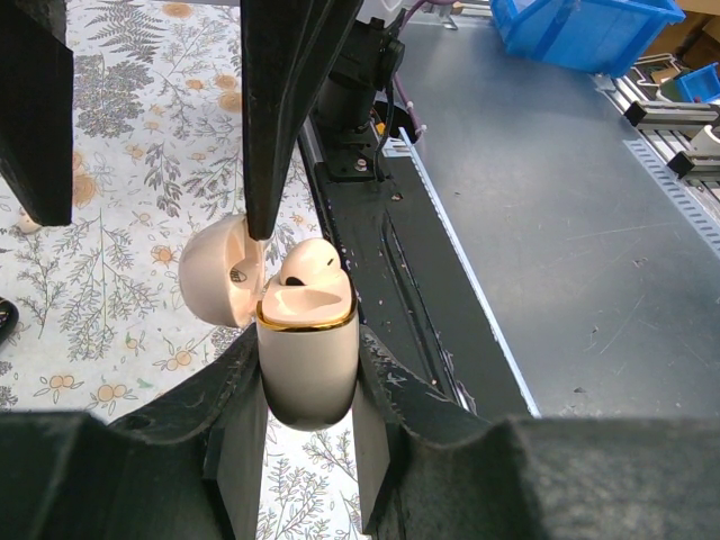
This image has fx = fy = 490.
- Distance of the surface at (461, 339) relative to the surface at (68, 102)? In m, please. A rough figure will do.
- 0.37 m
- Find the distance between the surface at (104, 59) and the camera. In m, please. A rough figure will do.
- 0.56 m
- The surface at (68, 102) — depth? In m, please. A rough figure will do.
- 0.13 m
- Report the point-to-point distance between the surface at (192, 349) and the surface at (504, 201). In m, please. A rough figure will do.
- 0.39 m
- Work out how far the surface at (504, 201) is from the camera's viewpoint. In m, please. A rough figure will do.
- 0.58 m
